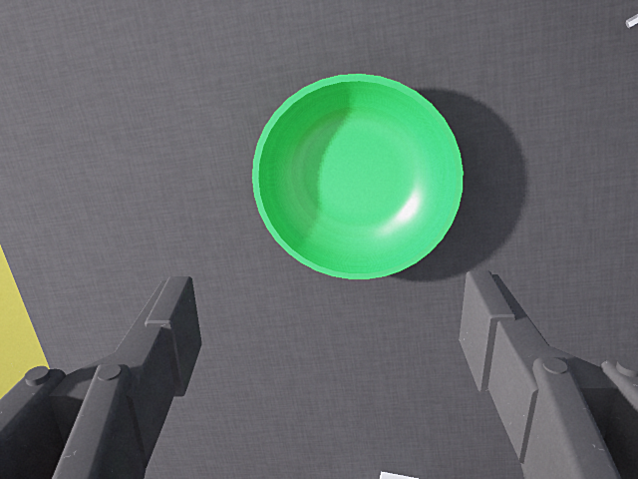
Taking depth into account, what's the distance between the bowl at (357, 177) and the spot at (365, 399)?
1) 10.2 inches 2) 18.6 inches 3) 5.5 inches
Answer: 3
Depth of the spot at (271, 171) from the viewer?
1) 10.2 inches 2) 6.0 inches
Answer: 1
Which one's further back, the spot at (241, 430) or the bowl at (357, 177)?
1) the bowl at (357, 177) 2) the spot at (241, 430)
Answer: 2
What's the distance from my viewpoint to the spot at (68, 318)?
1) 13.1 inches 2) 9.2 inches
Answer: 1
From the spot at (271, 171), how far is the spot at (415, 141)?
1) 2.8 inches 2) 0.9 inches 3) 1.3 inches 4) 1.9 inches
Answer: 1
If I'm looking through this camera, how far away is the spot at (415, 141)?
1) 50.9 inches 2) 17.2 inches 3) 29.6 inches 4) 10.0 inches
Answer: 4
Please report the distance between the lens and the spot at (87, 236).
1) 7.1 inches 2) 4.1 inches 3) 2.4 inches 4) 12.1 inches
Answer: 4
From where this photo was taken, how far away is the spot at (253, 38)?
1) 5.3 inches 2) 10.1 inches 3) 2.8 inches
Answer: 2
